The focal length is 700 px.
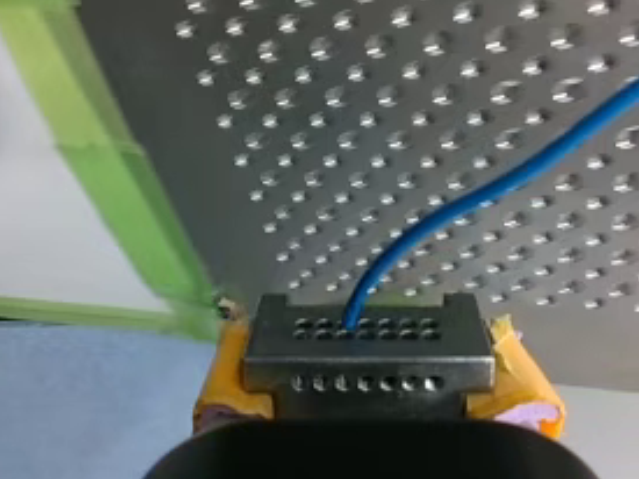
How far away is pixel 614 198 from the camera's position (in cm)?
26.0

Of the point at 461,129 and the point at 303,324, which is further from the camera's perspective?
the point at 461,129

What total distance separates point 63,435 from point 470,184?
0.400 meters

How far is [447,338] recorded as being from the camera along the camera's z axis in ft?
0.402

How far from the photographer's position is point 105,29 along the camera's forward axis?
0.271 m

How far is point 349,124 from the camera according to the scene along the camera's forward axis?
0.270 meters

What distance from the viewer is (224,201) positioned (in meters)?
0.326

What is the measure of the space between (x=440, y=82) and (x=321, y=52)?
44mm

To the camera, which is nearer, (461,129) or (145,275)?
(461,129)

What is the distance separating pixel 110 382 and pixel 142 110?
0.261 m

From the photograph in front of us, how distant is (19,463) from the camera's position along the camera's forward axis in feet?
1.853

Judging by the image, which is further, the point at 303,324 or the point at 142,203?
the point at 142,203

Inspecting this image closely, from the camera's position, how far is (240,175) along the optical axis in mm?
310

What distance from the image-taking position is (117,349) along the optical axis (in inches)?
18.72

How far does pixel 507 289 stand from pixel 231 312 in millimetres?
157

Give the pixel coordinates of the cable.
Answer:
(556,143)

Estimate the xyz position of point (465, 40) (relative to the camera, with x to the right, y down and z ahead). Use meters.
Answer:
(0.048, -0.065, 0.229)

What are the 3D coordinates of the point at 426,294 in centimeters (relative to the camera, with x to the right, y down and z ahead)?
(5.1, 2.6, 33.4)
